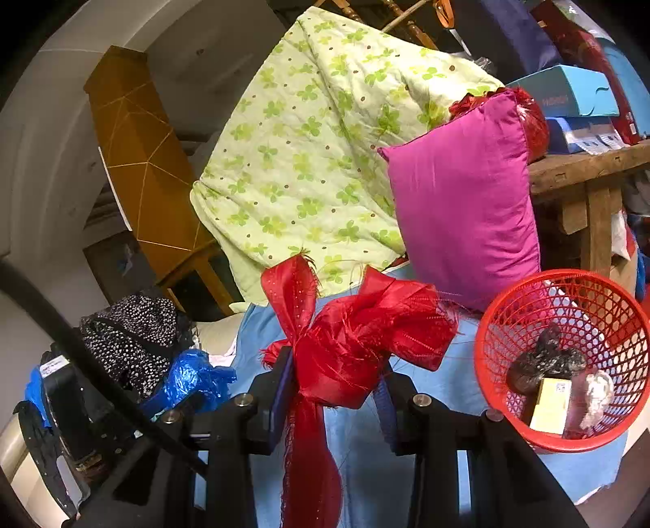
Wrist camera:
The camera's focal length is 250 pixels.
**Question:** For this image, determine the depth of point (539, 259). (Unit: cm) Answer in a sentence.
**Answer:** The depth of point (539, 259) is 28.2 centimeters.

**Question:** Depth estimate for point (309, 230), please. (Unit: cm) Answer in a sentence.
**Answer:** The z-distance from the camera to point (309, 230) is 112.0 centimeters.

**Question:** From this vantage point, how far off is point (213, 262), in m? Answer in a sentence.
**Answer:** In camera coordinates, point (213, 262) has a depth of 1.217 meters.

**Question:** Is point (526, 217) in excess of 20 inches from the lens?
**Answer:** no

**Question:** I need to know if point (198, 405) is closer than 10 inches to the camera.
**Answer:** yes

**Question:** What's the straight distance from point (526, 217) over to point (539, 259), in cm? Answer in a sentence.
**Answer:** A straight line from point (526, 217) to point (539, 259) would be 7.5 centimeters long.

